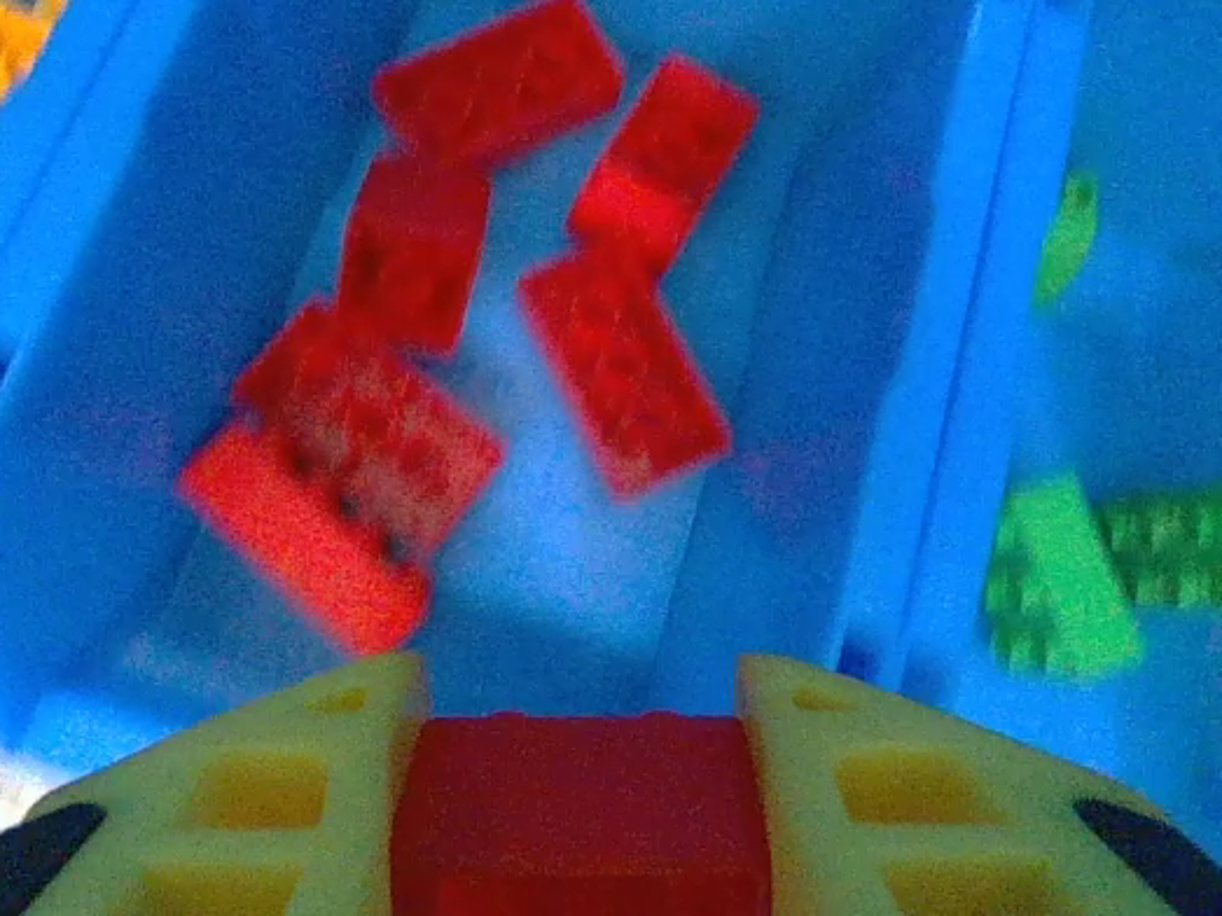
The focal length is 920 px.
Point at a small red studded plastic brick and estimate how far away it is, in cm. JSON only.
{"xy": [578, 823], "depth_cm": 6.7}
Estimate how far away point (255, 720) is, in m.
0.075
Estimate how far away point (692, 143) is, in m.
0.255
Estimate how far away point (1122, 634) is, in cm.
22.3
